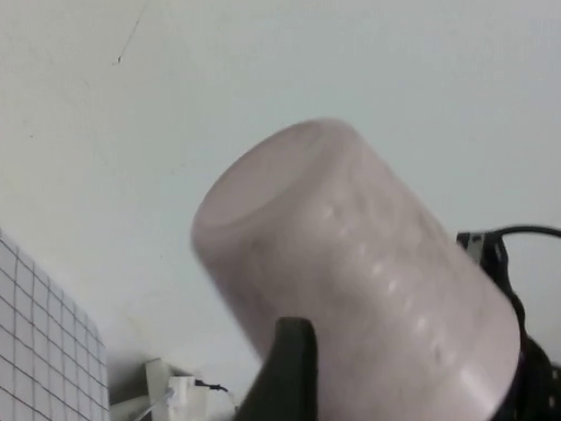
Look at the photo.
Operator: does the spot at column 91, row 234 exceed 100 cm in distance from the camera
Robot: Nope
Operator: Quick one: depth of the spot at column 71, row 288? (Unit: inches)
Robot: 28.8 in or so.
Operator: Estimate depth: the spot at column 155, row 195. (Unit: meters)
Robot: Maybe 0.661 m.
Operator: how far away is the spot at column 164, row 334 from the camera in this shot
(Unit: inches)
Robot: It's roughly 32.5 in from the lens.
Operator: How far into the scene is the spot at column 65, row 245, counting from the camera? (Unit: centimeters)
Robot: Roughly 68.1 cm.
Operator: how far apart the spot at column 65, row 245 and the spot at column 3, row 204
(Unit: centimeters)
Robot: The distance is about 8.0 cm.
